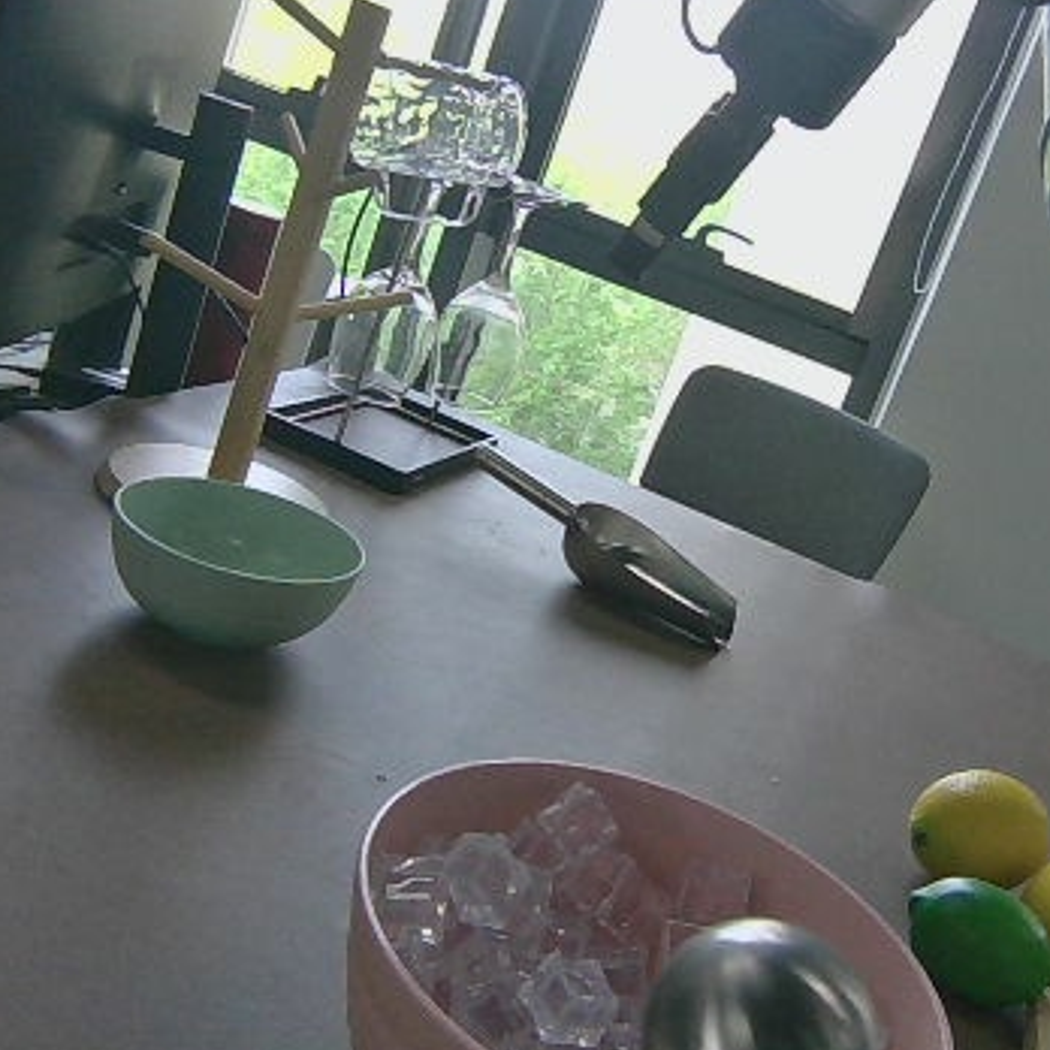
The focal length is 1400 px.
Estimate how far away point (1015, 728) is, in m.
1.077
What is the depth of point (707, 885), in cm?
54.0
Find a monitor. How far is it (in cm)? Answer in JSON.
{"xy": [107, 19], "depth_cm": 96.2}
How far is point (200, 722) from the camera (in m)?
0.661
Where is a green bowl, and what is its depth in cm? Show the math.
Pixel: (215, 571)
Edges: (113, 527), (339, 602)
Size in the image = sqrt((339 - 113)^2 + (602 - 527)^2) = 238 px
Actual size ≈ 11.8 cm
Distance = focal length * actual size / size in the image = 1400 * 11.8 / 238 = 69.4 cm
